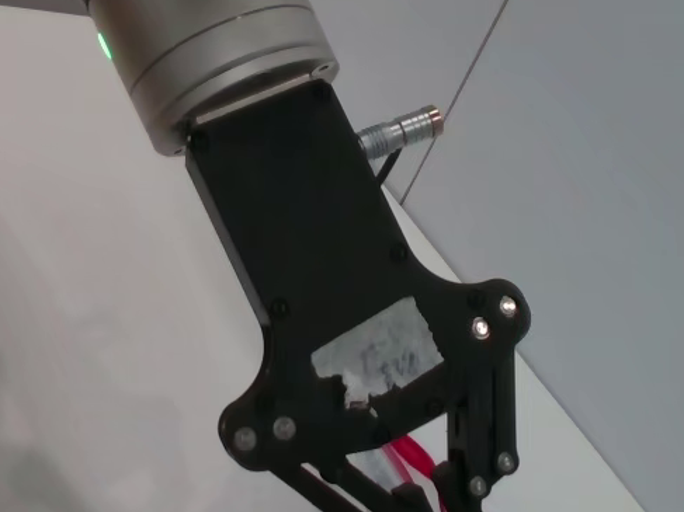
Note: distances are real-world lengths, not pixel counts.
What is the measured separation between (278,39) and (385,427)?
0.344 ft

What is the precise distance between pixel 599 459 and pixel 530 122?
0.812ft

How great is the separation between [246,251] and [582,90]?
0.428 meters

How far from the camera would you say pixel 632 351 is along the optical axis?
57.6 centimetres

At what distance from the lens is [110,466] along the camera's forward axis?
419 millimetres

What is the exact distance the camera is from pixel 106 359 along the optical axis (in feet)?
1.537

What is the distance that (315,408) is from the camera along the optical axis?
22.2 cm

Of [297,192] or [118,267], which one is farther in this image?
[118,267]

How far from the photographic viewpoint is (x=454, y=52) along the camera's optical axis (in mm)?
680

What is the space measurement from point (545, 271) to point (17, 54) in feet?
1.413

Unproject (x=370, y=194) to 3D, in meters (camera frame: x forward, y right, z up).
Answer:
(0.226, 0.007, 0.016)

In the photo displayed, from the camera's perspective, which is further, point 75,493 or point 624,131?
point 624,131

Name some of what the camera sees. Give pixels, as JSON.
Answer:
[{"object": "red strips", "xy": [420, 457]}]

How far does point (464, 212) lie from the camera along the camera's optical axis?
0.694 m

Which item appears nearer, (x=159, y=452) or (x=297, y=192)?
(x=297, y=192)

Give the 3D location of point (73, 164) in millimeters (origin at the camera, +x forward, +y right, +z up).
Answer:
(585, -181, 62)

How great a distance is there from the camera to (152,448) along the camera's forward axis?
0.436m

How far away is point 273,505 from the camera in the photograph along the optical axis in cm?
43.9
